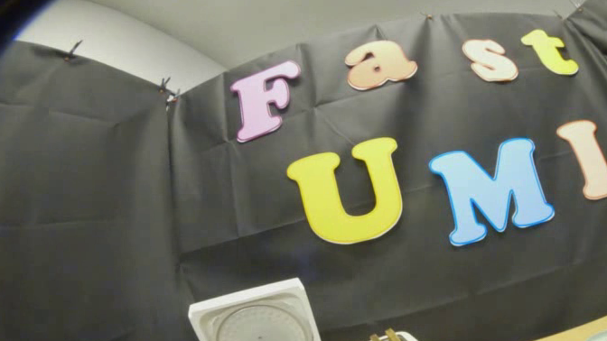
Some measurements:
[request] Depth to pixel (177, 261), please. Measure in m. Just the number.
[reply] 1.009
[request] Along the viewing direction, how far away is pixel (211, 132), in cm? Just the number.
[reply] 115.7
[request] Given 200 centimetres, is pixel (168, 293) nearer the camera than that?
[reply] yep
